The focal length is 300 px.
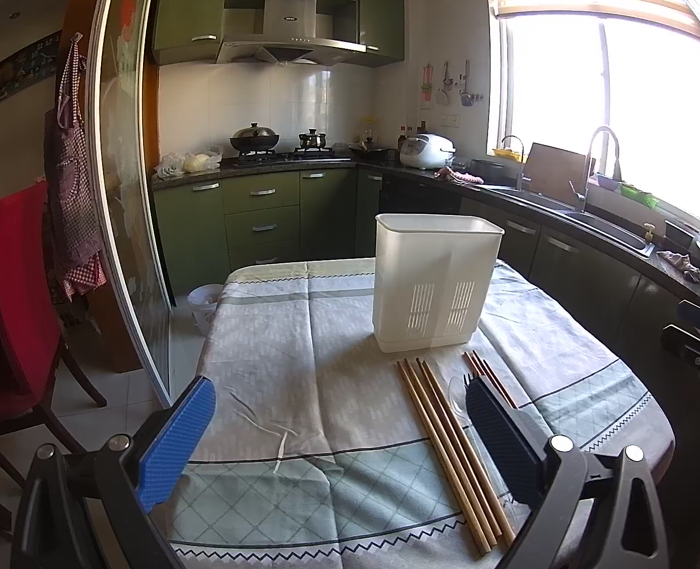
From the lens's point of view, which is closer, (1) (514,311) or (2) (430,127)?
(1) (514,311)

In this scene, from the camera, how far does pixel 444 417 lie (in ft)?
0.900

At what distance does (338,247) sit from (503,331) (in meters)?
1.741

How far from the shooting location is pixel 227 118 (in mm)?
1800

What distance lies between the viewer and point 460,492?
196 millimetres

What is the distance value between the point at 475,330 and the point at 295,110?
2.213 metres

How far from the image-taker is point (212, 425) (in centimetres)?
25.2

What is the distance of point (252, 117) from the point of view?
6.176 ft

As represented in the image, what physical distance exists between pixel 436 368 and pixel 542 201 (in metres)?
1.316

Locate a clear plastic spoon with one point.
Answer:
(457, 399)

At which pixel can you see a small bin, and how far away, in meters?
[203,302], 1.506 meters

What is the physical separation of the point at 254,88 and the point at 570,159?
2.056 metres

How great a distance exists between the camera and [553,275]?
2.884 feet

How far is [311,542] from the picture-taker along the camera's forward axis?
16.3cm

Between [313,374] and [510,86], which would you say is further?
[510,86]

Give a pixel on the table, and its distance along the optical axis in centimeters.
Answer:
[293,347], 36.8 centimeters

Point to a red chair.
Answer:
[12,313]

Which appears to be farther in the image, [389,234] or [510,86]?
[510,86]

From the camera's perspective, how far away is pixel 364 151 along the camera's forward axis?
6.269 feet

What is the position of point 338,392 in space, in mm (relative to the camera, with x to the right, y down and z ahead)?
(-11, 114, 307)

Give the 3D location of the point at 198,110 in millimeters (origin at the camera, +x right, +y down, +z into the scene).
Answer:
(-1040, -1227, 1674)

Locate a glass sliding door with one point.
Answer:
(130, 229)

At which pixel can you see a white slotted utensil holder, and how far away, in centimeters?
[434,283], 32.4 centimeters
